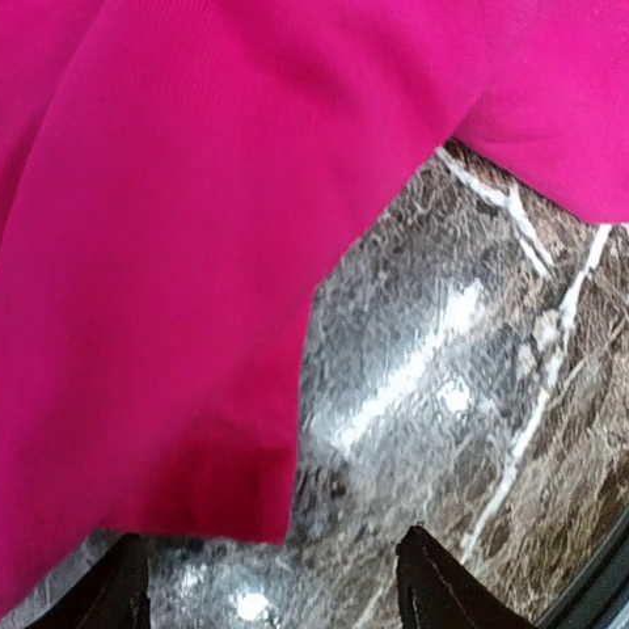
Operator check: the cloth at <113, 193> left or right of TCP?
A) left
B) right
A) left
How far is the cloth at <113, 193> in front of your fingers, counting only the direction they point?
0.6 centimetres
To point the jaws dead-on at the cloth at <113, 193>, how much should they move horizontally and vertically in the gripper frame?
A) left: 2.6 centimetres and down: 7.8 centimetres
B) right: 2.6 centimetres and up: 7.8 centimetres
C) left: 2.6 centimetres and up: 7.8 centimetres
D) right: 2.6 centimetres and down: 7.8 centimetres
C) left: 2.6 centimetres and up: 7.8 centimetres
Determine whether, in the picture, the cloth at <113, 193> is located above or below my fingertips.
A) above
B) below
A) above
